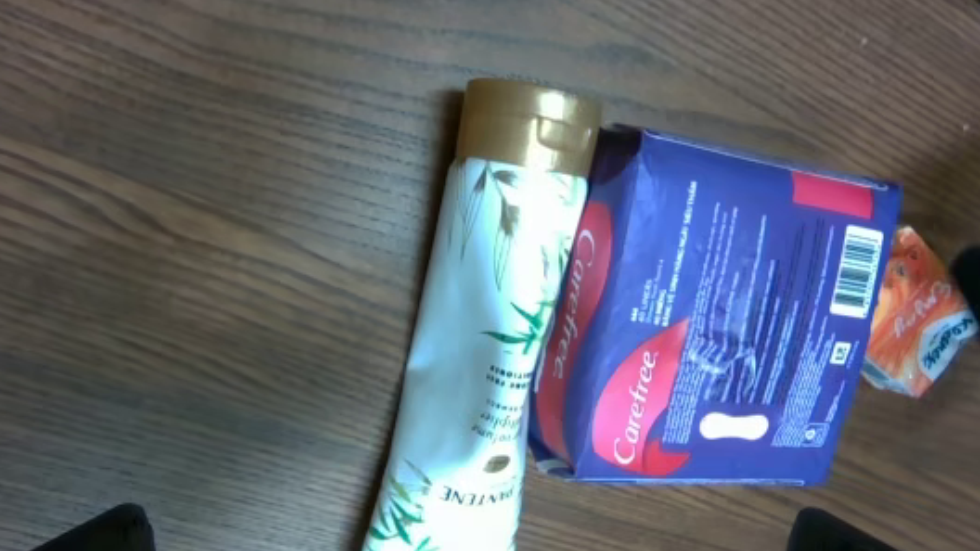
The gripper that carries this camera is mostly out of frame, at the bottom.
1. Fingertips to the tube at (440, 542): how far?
14.1 centimetres
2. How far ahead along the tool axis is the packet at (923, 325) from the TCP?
16.5 centimetres
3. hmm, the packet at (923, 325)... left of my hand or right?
right
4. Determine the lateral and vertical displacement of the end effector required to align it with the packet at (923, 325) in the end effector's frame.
20.3 centimetres to the right and 4.1 centimetres down
